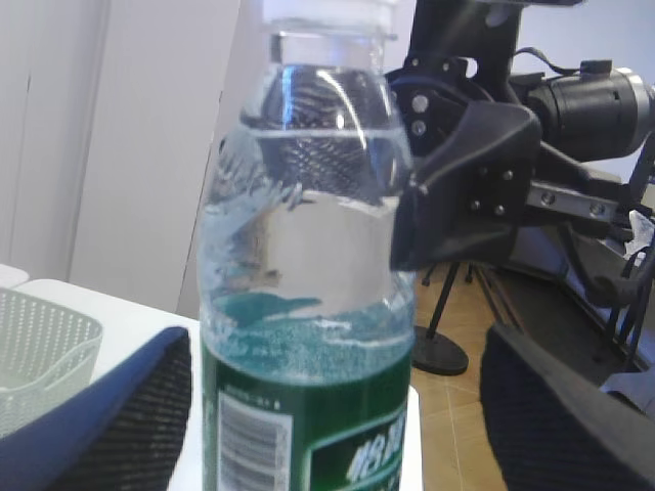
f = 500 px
Need to know the nearer one: the surface at 193,129 or the surface at 106,345. -> the surface at 106,345
Which one is less deep in the scene, the surface at 557,300 or the surface at 272,180? -> the surface at 272,180
Has the surface at 120,117 got more than 3 feet of space between it and the camera? Reply YES or NO. -> YES
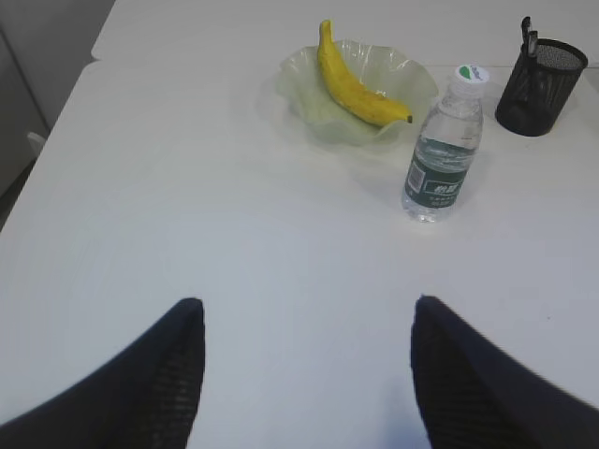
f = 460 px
Need to know the nearer one: the surface at 568,325 or the surface at 113,97. -> the surface at 568,325
Which one is less deep in the scene, the surface at 516,20 or the surface at 3,21? -> the surface at 516,20
Has the surface at 236,330 got more than 1 foot of space between it and the camera? Reply YES or NO. -> YES
